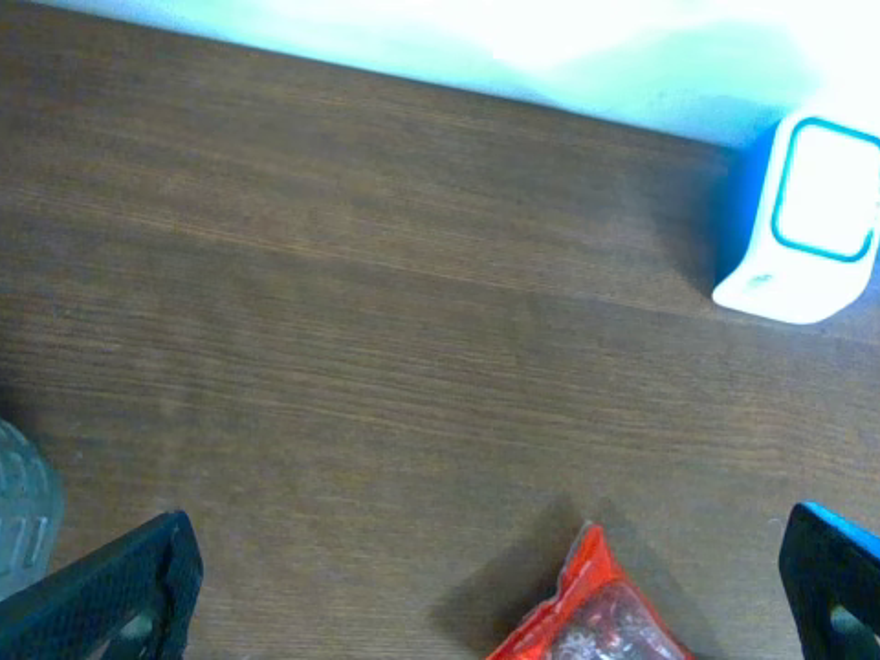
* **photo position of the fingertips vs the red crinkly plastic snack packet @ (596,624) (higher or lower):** Higher.
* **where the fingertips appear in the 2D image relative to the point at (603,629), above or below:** Above.
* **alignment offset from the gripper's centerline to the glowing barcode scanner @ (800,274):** Right 20cm and down 6cm.
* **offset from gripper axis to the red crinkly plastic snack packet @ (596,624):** Right 6cm and down 22cm.
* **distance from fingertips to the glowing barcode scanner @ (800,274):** 36cm.
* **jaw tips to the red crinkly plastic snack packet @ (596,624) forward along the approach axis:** 15cm.
